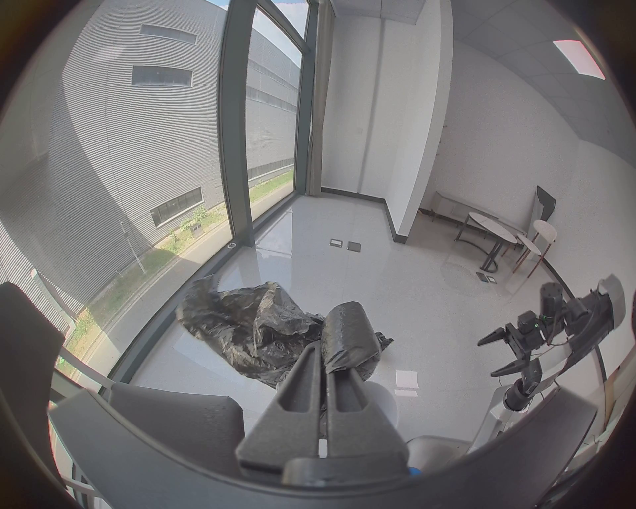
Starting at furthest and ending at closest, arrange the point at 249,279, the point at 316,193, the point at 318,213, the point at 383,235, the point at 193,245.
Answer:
the point at 316,193 → the point at 318,213 → the point at 383,235 → the point at 249,279 → the point at 193,245

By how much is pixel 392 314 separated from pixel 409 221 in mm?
961

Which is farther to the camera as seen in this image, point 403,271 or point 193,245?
point 403,271

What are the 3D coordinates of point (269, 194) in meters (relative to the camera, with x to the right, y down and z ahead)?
(-0.503, -0.633, 1.717)

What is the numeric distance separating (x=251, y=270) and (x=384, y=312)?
3.043ft

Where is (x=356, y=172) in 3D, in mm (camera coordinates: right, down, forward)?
(570, -1195, 2328)

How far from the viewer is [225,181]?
1025 mm

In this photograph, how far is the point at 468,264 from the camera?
4.832 feet

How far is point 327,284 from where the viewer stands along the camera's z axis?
3.711 ft

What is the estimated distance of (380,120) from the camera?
5.868 feet

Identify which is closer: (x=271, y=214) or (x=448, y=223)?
(x=271, y=214)

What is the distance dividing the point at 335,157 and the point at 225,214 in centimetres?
181.1

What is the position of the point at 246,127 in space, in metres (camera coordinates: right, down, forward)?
(-0.517, -0.935, 1.029)

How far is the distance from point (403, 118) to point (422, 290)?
210.0 centimetres

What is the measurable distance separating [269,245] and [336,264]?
582 millimetres

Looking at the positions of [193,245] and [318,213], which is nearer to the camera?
[193,245]

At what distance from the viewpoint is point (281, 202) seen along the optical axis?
2.012 metres

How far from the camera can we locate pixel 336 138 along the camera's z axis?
2.066 meters

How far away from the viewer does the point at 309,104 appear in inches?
65.20

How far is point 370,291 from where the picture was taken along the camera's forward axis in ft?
3.644

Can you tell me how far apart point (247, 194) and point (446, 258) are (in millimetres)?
1922

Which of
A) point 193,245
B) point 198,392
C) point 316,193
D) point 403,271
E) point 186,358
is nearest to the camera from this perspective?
point 198,392

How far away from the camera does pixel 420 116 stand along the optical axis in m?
1.146
